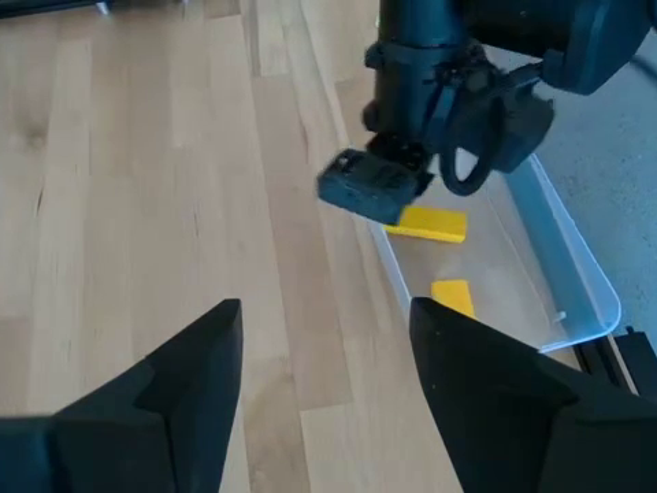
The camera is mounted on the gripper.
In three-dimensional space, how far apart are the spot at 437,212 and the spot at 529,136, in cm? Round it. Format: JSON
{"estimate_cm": 15}
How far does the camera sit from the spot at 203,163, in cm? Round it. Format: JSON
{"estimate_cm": 46}
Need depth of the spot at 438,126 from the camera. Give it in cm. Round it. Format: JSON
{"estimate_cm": 29}
